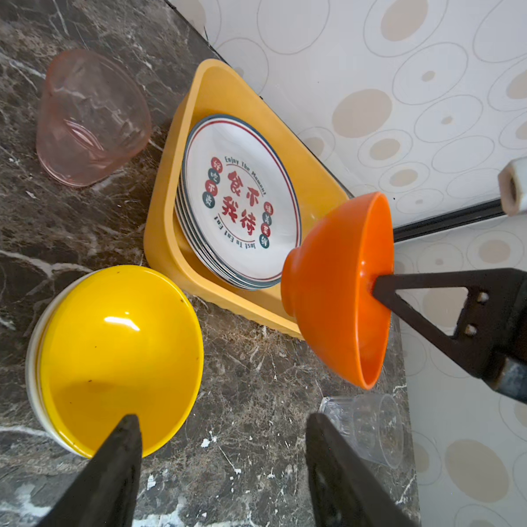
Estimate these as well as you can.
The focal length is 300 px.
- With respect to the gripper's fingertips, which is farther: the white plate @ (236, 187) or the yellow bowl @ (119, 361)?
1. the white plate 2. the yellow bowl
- 1
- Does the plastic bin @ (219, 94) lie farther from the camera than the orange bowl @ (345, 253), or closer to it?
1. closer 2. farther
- 2
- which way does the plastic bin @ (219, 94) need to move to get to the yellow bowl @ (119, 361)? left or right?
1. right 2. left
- 2
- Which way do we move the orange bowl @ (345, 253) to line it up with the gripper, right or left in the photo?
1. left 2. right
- 1
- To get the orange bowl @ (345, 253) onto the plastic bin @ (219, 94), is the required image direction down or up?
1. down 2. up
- 2
